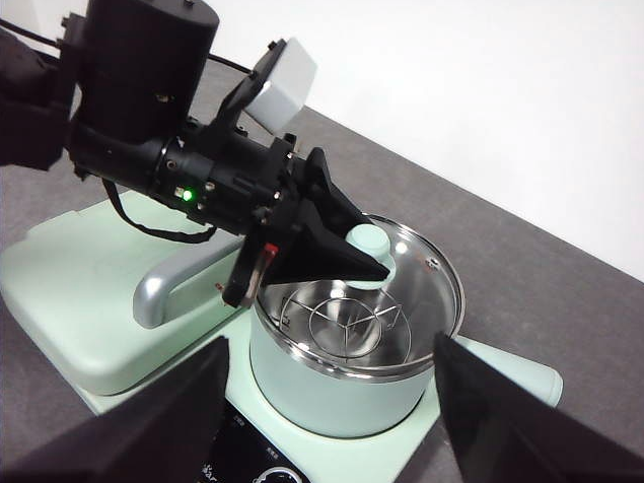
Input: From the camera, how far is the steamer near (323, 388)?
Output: 29.9 cm from the camera.
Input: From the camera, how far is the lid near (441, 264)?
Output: 35.9 cm from the camera.
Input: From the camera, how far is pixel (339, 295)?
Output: 39.4 cm from the camera.
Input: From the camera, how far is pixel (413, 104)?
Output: 72.1 cm from the camera.
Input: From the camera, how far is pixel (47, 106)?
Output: 23.7 cm from the camera.
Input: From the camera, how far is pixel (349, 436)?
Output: 33.9 cm from the camera.
